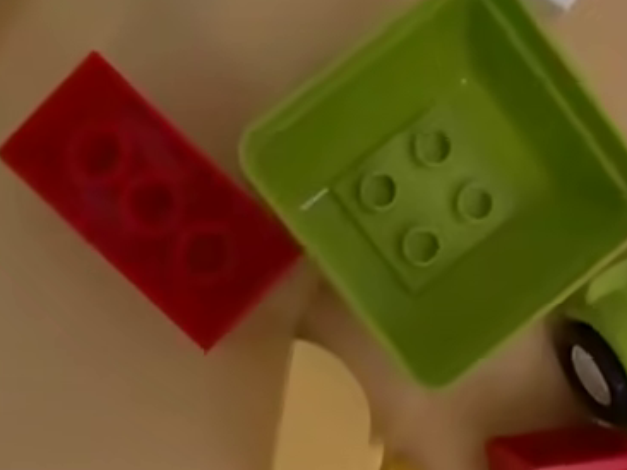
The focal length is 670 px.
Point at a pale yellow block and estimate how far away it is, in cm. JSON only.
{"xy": [326, 450], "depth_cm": 15.0}
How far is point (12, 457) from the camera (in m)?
0.176
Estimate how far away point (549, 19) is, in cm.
17.5
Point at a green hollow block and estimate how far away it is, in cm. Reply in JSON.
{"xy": [447, 172], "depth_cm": 16.1}
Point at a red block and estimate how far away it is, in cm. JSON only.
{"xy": [120, 175], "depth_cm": 15.5}
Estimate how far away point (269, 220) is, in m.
0.158
